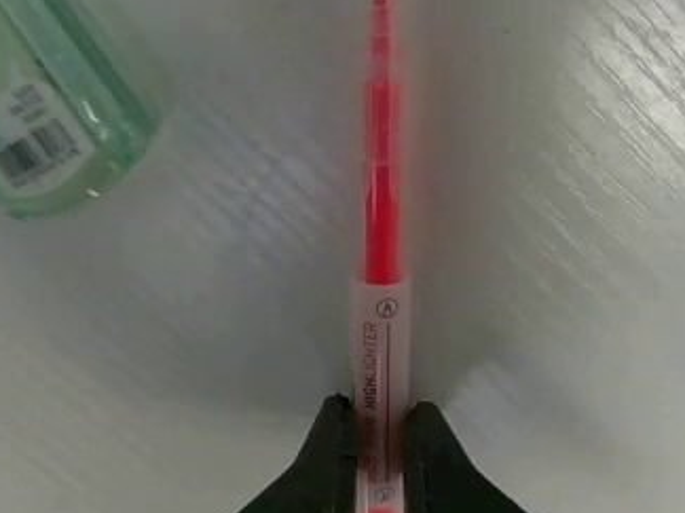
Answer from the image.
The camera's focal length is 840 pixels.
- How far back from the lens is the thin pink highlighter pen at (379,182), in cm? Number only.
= 13
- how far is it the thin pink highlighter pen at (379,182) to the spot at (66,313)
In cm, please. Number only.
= 6
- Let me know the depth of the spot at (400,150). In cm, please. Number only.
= 13
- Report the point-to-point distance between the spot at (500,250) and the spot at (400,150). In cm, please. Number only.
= 2
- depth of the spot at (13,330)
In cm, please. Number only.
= 15
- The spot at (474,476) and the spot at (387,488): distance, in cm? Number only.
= 5
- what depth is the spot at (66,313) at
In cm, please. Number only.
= 15
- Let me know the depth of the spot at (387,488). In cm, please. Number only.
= 15
